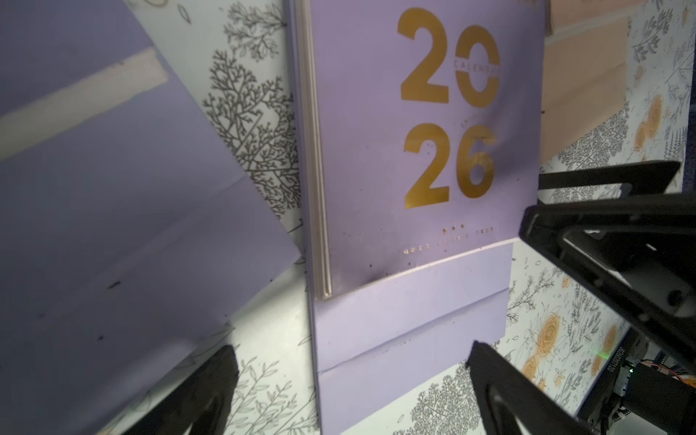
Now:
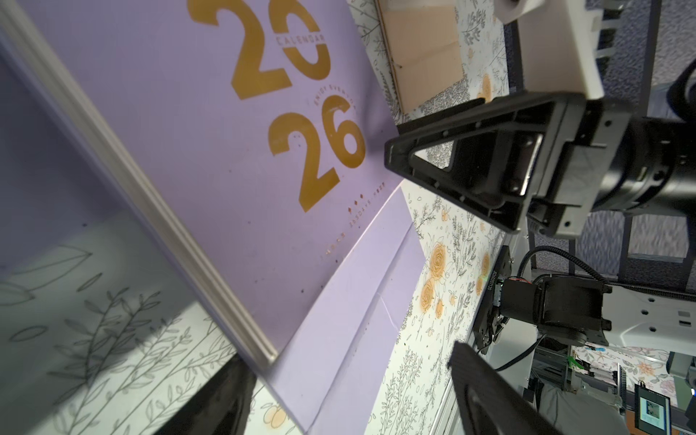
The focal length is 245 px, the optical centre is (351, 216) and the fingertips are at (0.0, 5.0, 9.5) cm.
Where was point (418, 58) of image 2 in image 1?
[568, 95]
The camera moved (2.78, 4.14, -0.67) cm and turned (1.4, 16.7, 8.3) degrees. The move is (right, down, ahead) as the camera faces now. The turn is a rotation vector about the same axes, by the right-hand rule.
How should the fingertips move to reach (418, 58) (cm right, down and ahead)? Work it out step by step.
In image 1: (568, 95)
Lens distortion: small, but non-square pixels can throw off triangulation
Depth by eye ~ 23.6 cm
Right of the camera ~ 6.4 cm
Down from the camera ~ -14.3 cm
From the fingertips = (right, down, depth) - fingertips = (6.4, -14.3, 23.6) - (0.0, 5.0, 9.5) = (6.4, -19.3, 14.1) cm
Would closing now pinch that exact spot? no
